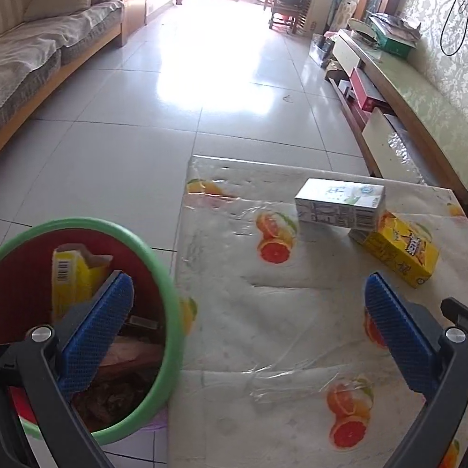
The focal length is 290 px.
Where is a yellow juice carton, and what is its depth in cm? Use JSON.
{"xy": [402, 248], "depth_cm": 33.5}
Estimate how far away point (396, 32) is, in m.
1.39
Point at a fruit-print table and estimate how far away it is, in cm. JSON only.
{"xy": [296, 329], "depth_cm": 28.0}
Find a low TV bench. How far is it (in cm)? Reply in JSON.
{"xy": [413, 104], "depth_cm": 94.8}
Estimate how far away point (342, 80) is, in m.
1.62
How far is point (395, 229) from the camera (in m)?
0.36
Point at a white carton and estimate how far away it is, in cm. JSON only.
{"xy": [339, 204], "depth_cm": 33.5}
